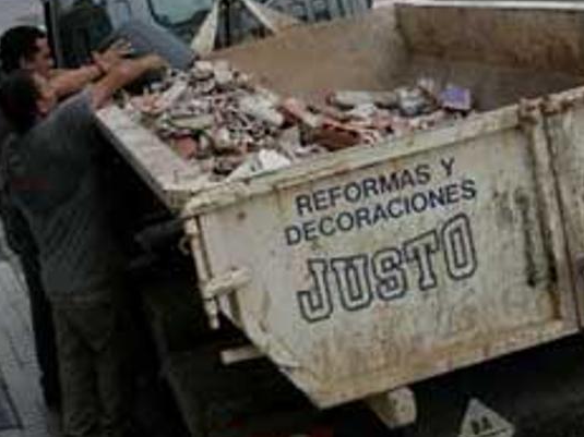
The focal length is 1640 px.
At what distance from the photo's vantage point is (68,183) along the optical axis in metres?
7.21

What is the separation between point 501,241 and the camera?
205 inches

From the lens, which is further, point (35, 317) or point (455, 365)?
point (35, 317)

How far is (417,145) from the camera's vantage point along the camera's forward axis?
5.03 m

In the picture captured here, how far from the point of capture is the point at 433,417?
545 centimetres

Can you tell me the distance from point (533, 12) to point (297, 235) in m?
2.98

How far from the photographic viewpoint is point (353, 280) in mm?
5004

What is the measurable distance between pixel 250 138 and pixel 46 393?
3.09m

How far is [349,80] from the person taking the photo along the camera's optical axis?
8874 millimetres

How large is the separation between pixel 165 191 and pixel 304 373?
0.70m

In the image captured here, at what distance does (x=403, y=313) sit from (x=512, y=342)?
418mm

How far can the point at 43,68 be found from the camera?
305 inches

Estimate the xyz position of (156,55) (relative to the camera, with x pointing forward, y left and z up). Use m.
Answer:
(8.39, 0.69, 0.84)

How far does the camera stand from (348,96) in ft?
26.6

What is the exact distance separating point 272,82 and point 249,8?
1.11m

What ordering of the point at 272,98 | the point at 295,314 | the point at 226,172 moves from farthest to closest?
the point at 272,98 > the point at 226,172 > the point at 295,314

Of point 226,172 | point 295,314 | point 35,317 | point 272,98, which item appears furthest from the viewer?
point 35,317

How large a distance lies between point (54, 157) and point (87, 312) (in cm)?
72

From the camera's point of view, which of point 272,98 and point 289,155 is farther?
point 272,98

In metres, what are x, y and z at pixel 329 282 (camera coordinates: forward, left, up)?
(4.97, -0.11, -0.19)

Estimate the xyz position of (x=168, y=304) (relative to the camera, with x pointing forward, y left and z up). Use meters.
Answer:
(6.38, 0.48, -0.34)

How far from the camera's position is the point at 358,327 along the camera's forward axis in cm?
504
